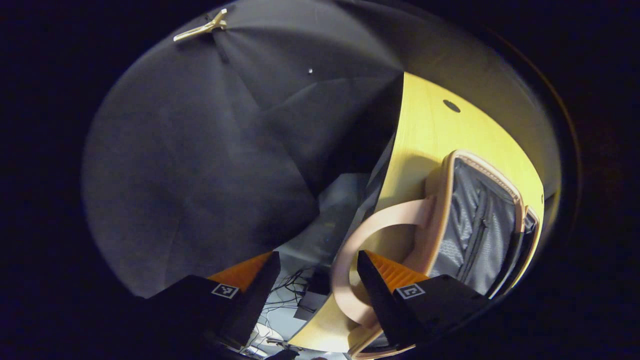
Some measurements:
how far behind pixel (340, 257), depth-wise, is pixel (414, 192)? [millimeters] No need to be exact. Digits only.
67
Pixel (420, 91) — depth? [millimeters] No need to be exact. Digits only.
291
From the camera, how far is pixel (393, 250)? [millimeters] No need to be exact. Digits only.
155
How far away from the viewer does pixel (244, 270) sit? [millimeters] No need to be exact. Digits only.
92
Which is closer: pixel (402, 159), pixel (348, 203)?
pixel (402, 159)
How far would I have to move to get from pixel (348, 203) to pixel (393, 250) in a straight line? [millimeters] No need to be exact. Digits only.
658
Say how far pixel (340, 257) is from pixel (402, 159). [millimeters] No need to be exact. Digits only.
169
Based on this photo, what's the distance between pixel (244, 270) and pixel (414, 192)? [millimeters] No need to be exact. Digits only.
212
